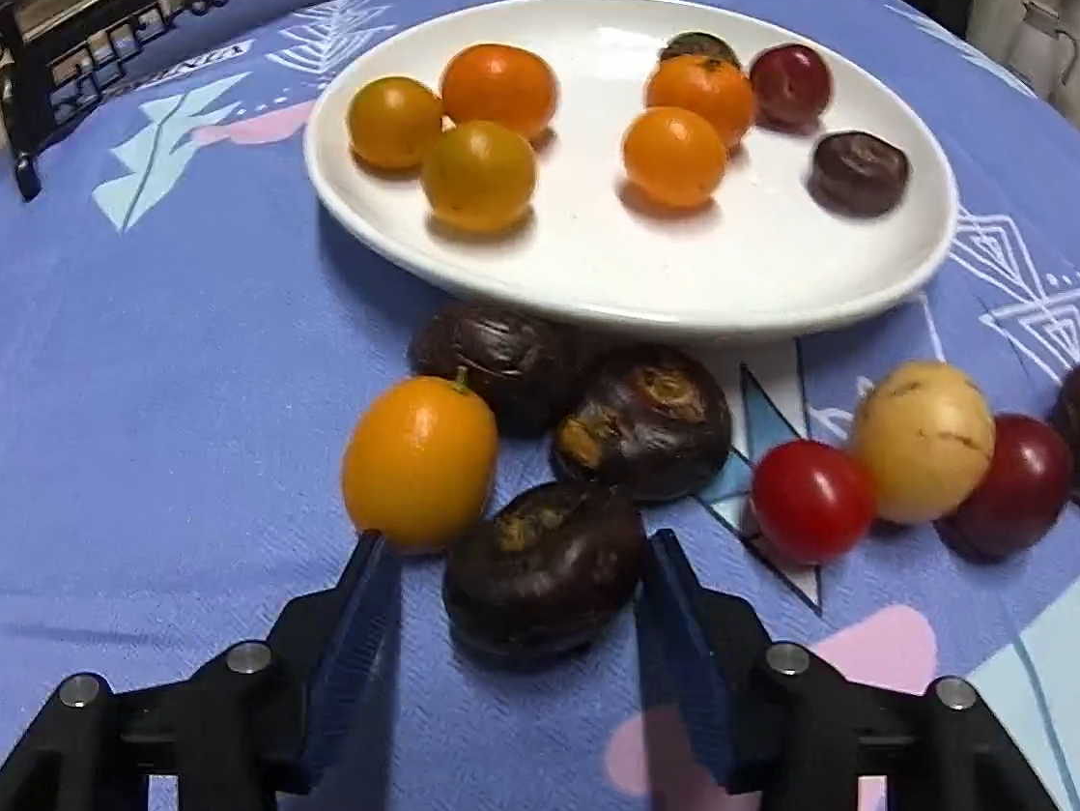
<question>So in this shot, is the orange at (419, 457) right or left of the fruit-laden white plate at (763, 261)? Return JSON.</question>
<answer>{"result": "left"}</answer>
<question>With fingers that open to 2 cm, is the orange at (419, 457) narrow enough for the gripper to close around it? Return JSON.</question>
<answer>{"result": false}</answer>
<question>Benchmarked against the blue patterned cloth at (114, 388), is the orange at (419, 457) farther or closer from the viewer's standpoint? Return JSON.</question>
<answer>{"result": "closer"}</answer>
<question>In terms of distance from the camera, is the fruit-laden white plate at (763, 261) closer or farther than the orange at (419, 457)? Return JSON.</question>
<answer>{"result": "farther"}</answer>
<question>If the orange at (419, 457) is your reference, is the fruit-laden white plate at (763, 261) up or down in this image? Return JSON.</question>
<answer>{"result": "up"}</answer>
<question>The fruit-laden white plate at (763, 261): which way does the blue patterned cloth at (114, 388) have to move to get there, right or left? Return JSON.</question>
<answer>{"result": "right"}</answer>
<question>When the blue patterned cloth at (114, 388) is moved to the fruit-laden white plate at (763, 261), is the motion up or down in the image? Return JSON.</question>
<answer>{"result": "up"}</answer>
